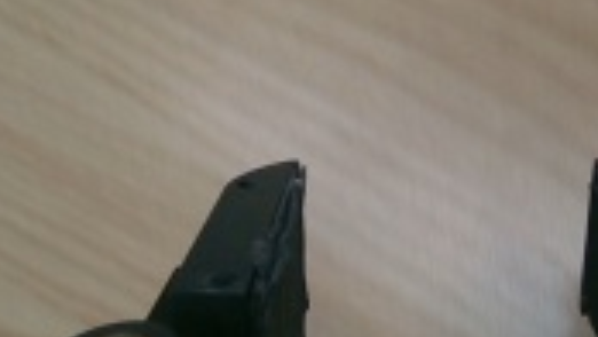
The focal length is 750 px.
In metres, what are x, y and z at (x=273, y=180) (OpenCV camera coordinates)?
(-0.003, 0.002, 0.099)

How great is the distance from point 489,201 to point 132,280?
6.8cm

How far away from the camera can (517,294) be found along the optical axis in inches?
4.80

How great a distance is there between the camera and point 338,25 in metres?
0.157

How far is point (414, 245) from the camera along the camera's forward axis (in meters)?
0.131

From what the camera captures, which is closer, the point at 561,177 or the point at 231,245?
the point at 231,245

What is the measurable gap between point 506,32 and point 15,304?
0.358 feet

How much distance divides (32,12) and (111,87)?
0.113ft

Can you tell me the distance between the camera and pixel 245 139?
0.495ft

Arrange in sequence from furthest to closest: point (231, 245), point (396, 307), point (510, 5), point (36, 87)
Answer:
point (36, 87)
point (510, 5)
point (396, 307)
point (231, 245)

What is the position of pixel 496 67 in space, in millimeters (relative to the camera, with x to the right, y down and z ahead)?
(39, -20, 142)

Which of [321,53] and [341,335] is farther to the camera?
[321,53]

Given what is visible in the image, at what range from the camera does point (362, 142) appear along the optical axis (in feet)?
0.469

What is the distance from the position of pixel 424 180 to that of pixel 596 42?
43mm

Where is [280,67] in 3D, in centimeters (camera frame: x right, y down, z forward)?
(-0.3, -2.1, 15.7)

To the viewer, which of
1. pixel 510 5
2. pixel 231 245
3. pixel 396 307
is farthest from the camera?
pixel 510 5

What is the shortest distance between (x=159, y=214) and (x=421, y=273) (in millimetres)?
53

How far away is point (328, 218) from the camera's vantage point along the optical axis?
138 millimetres

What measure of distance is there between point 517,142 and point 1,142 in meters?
0.109

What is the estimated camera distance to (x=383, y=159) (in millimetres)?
140

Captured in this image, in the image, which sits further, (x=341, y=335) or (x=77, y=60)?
(x=77, y=60)

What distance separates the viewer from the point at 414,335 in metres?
0.124

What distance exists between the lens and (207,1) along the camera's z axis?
0.559ft
